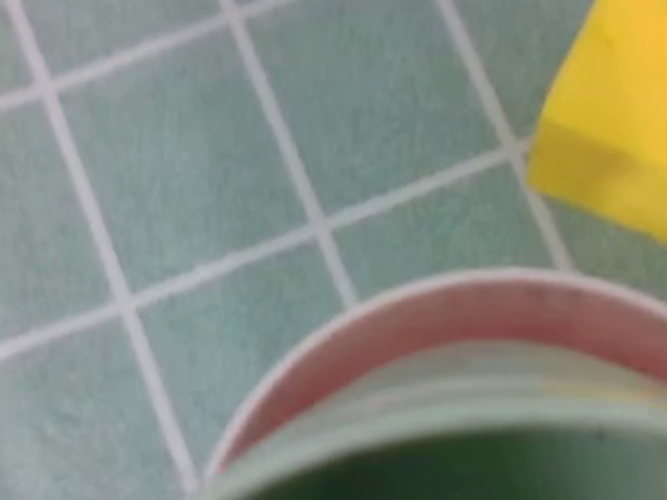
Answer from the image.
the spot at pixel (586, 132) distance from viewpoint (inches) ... 8.6
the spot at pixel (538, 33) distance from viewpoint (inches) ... 10.8
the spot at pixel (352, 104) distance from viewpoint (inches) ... 10.8
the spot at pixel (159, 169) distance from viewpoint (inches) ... 10.7
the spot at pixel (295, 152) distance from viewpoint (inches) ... 10.7
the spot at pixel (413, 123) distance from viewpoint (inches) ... 10.7
